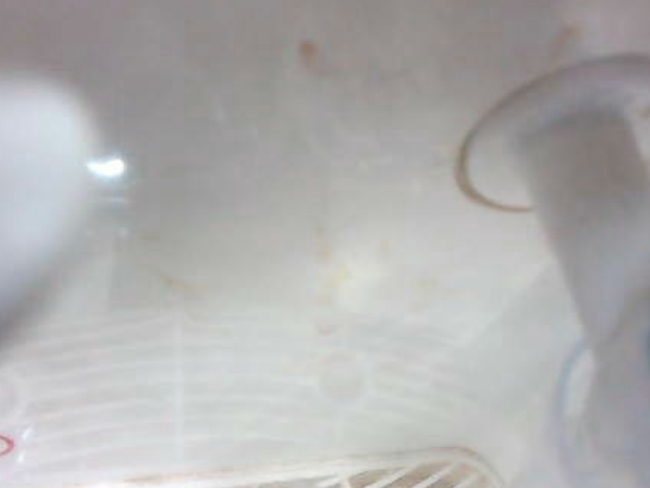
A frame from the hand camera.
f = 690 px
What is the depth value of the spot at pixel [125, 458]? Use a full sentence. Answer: Along the camera's viewing axis, the spot at pixel [125, 458] is 20.3 cm out.
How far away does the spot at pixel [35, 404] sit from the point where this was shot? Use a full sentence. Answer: The range from the camera to the spot at pixel [35, 404] is 15.7 cm.
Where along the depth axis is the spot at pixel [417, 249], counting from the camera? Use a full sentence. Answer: The range from the camera to the spot at pixel [417, 249] is 11.8 cm.
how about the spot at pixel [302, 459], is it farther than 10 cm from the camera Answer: yes
